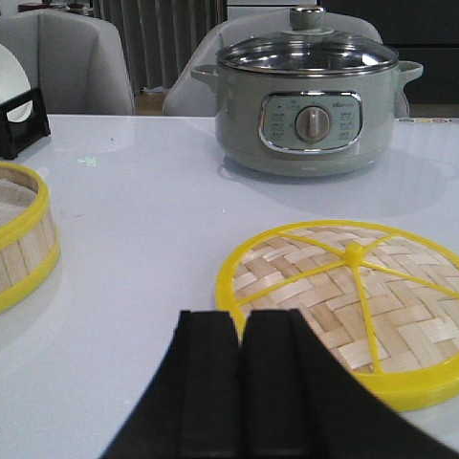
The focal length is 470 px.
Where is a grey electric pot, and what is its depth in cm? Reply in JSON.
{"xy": [307, 93], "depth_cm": 53.3}
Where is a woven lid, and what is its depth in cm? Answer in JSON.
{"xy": [398, 308], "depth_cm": 33.8}
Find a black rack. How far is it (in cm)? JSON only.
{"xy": [1, 138], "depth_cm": 66.9}
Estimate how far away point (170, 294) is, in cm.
40.9
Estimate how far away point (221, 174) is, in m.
0.633
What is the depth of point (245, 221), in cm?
51.9
